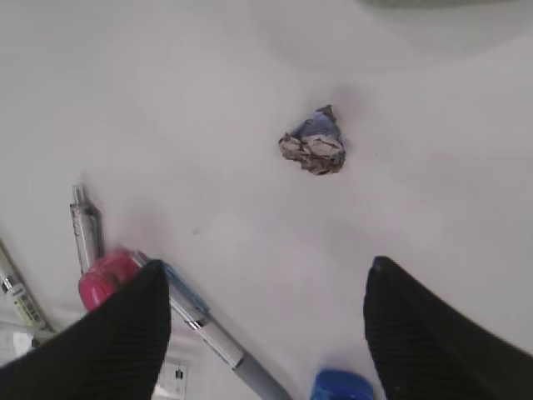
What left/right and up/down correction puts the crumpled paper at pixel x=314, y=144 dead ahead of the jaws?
28 mm to the right and 3 mm up to line up with the crumpled paper.
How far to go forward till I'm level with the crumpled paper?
I'd say 105 mm.
